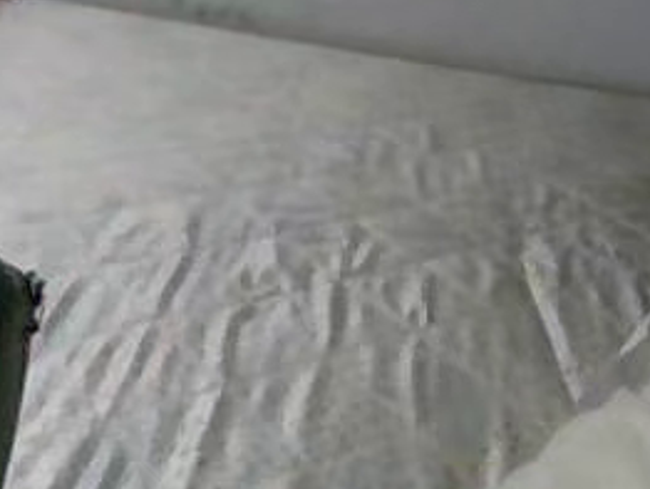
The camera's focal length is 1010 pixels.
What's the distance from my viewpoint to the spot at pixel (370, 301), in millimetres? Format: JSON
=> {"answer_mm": 892}
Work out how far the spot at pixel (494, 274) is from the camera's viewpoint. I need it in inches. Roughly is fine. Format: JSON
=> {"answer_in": 38}
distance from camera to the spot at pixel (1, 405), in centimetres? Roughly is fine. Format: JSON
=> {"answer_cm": 9}
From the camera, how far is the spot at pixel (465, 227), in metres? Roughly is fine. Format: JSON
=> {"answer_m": 1.05}
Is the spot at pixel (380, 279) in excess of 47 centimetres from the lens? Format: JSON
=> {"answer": true}
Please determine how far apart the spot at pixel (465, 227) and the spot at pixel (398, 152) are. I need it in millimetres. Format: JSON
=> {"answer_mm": 179}
